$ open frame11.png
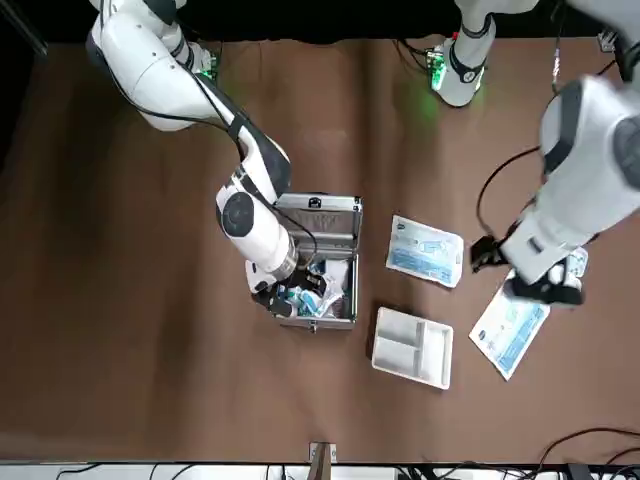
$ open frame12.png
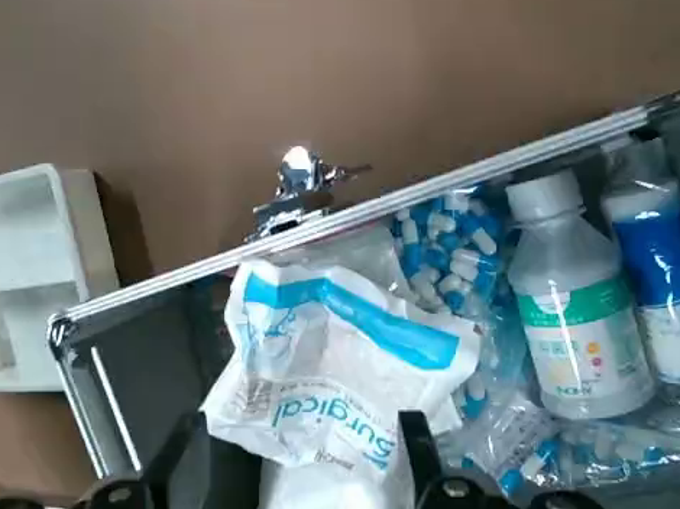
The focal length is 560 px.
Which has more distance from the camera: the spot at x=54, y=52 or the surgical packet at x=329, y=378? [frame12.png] the spot at x=54, y=52
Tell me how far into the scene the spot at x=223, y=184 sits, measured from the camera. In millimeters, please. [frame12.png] 327 mm
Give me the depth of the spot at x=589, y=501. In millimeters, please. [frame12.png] 101 mm
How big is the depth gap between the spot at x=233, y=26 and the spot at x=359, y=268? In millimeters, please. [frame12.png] 76 mm
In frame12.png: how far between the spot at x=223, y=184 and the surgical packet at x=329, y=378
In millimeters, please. 157 mm
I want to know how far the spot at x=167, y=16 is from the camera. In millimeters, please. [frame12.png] 318 mm
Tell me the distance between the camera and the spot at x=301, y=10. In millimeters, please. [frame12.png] 288 mm
